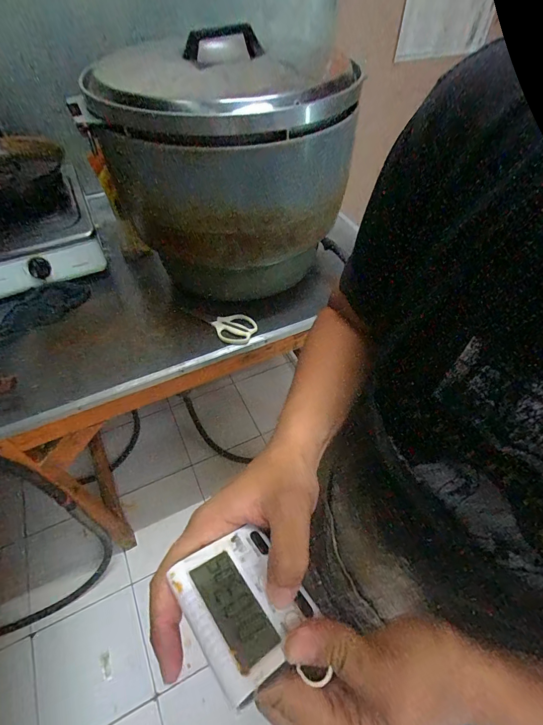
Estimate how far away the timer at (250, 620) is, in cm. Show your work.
Edge pixels: (208, 545), (281, 669)
True span: about 8.0 cm
Span in the image = sqrt((281 - 208)^2 + (669 - 545)^2) = 144 px
Focal length: about 370 px
Depth = focal length * true span / span in the image = 370 * 8.0 / 144 = 20.6 cm
